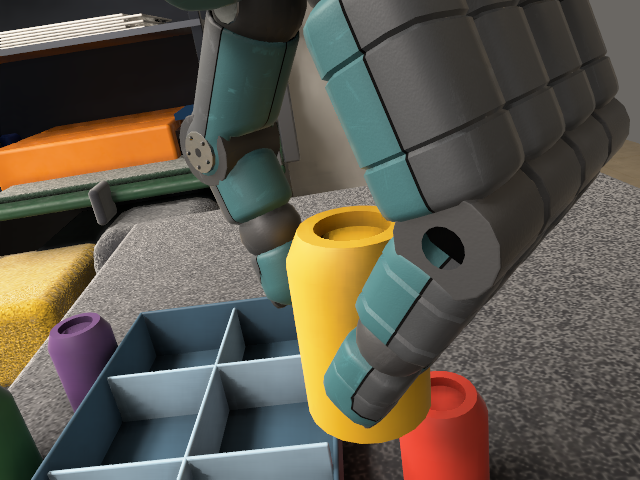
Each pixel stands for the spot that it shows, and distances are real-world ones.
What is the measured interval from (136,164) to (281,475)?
2244 mm

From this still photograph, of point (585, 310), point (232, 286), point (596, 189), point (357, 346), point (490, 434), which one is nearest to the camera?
point (357, 346)

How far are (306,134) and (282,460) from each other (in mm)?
3185

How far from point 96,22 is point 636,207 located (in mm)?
2185

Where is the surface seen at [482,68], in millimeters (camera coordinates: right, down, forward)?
(33, -35, 101)

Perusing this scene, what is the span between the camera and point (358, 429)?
0.200m

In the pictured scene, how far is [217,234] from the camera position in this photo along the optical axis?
0.877 m

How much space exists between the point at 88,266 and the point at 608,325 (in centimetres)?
208.9

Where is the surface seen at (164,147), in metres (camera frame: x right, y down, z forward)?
(-0.728, -0.433, 2.330)

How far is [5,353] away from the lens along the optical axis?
5.949ft

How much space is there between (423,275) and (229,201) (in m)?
0.123

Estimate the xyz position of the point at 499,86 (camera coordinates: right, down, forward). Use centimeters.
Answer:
(3.8, -3.3, 10.6)

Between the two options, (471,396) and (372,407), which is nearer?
(372,407)

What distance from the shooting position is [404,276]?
0.112 metres

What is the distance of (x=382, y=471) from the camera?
1.190ft

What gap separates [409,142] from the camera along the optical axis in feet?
0.317

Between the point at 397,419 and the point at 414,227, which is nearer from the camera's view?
the point at 414,227

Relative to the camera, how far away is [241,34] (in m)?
0.174

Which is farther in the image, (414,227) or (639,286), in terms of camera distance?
(639,286)

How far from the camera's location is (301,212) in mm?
920

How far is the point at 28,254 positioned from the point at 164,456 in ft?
7.266

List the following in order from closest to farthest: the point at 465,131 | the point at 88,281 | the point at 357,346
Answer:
the point at 465,131, the point at 357,346, the point at 88,281

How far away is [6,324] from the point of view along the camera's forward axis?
1.771m
